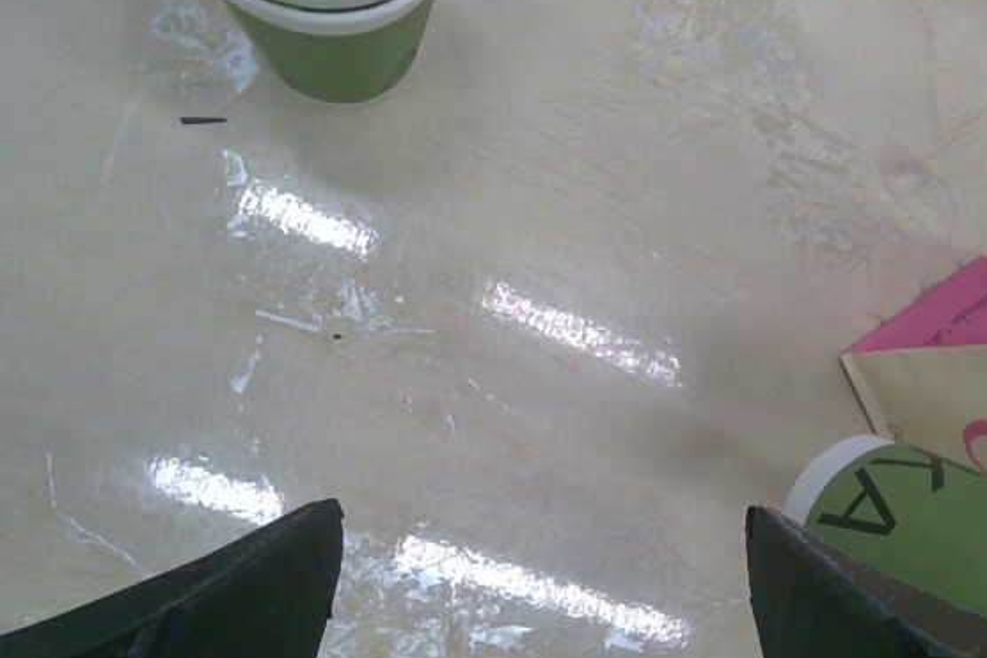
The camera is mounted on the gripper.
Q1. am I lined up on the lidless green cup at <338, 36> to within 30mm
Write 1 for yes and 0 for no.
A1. 0

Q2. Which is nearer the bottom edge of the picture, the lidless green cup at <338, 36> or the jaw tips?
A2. the jaw tips

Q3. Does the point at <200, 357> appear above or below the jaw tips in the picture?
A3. above

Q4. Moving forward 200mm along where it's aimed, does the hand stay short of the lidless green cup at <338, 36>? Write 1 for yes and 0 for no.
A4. 0

